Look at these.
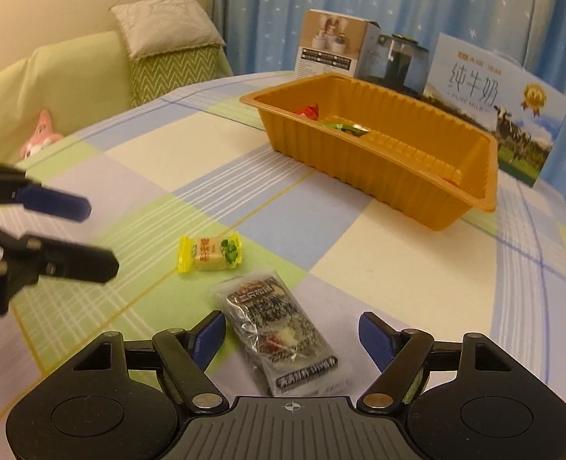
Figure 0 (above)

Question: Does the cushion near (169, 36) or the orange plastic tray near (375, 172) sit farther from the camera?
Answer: the cushion

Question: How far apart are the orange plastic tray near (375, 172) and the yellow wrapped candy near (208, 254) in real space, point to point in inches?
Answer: around 6.6 inches

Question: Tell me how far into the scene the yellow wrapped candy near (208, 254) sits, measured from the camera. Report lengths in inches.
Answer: around 7.5 inches

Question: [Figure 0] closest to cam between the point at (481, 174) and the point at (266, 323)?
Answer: the point at (266, 323)

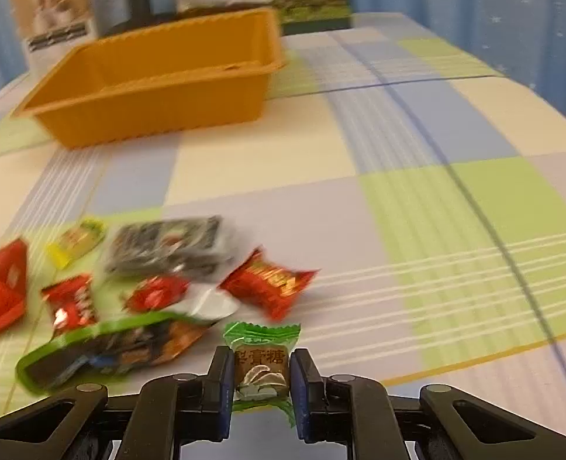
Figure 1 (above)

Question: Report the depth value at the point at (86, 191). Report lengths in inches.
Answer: around 14.0 inches

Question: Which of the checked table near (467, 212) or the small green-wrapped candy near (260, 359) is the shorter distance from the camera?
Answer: the small green-wrapped candy

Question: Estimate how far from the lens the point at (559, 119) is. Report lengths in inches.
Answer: around 15.0 inches

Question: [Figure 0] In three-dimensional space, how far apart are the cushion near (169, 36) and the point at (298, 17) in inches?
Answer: around 21.2 inches

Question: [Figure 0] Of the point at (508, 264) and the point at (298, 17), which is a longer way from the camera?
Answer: the point at (298, 17)

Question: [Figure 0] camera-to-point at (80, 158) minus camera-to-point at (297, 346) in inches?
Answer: around 6.3 inches

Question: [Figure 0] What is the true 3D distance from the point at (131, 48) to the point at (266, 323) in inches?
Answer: around 49.2 inches

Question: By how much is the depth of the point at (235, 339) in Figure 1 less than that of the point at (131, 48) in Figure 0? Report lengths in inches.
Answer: 29.4 inches

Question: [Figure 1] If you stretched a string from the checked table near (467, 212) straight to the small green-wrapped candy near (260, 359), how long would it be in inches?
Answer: around 8.0 inches

